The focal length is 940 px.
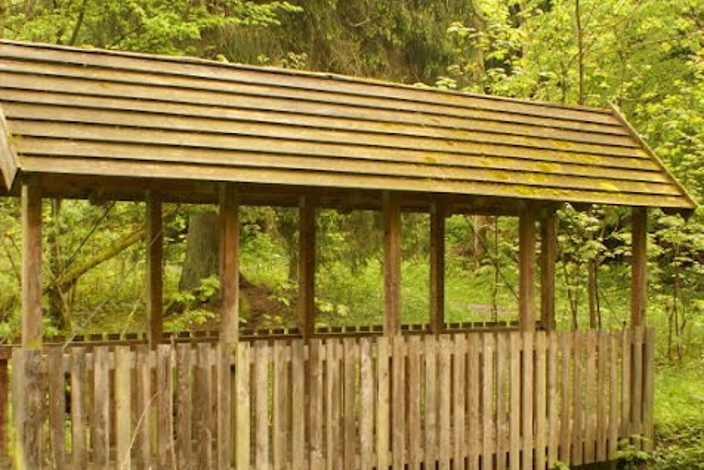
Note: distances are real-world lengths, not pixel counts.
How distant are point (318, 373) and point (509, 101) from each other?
411 centimetres

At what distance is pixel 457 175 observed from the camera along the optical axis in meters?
8.74

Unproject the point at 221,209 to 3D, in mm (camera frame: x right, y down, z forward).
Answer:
(-1057, -202, 7588)

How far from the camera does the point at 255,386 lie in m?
7.57

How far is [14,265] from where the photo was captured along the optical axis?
14.2m

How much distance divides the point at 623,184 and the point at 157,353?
5616mm

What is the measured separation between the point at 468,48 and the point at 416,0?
2321 mm

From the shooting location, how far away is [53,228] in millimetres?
13180

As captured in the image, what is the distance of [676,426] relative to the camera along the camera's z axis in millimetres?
11474

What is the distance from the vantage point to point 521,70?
14.4m

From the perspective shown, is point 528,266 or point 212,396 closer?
point 212,396

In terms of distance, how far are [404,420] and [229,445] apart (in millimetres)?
1820

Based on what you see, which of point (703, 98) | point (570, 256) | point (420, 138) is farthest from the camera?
point (570, 256)

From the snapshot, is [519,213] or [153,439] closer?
[153,439]

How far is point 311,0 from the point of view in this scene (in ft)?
46.3

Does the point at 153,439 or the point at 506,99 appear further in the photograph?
the point at 506,99

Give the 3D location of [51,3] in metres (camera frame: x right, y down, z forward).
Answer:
(-4.30, -3.29, 13.58)

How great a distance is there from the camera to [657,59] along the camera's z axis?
16.0m

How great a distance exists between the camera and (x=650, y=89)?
16.5m

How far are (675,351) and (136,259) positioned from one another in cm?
916

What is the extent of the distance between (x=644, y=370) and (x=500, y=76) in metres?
5.60

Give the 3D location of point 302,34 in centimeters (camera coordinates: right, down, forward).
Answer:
(-75, -298, 1427)

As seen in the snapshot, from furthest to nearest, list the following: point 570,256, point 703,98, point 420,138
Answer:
point 570,256 > point 703,98 > point 420,138
